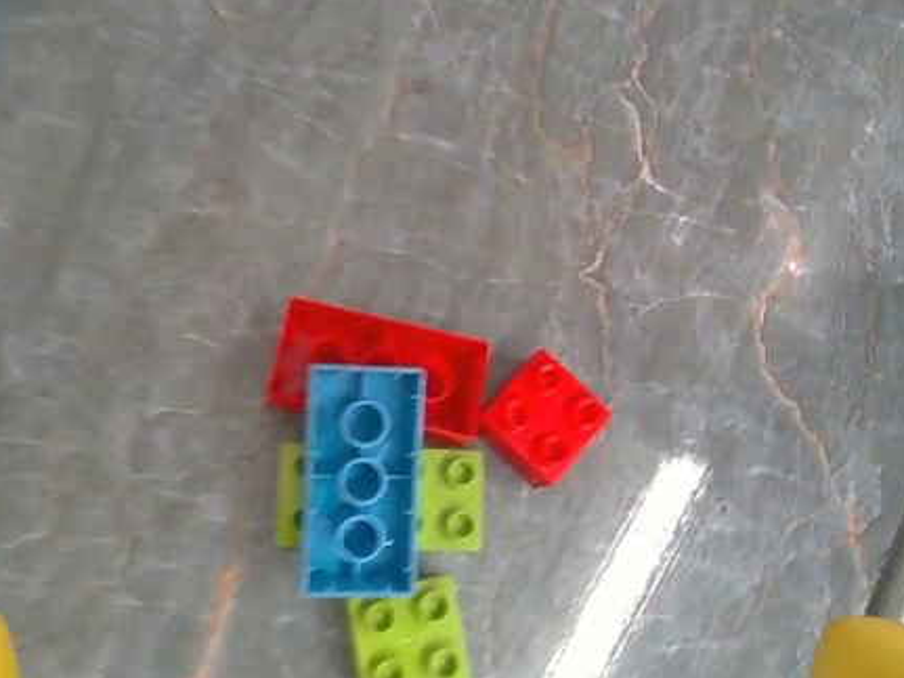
Turn this photo 90° to the right: does the light blue brick at pixel (x=363, y=479) end up below or above the small square red brick at pixel (x=548, y=416)?
Options: above | below
Answer:
above
With the camera turned upside down around its lens axis, which side of the light blue brick at pixel (x=363, y=479) would the small square red brick at pixel (x=548, y=416) be on, right or left?
Options: left | right
Answer:
left
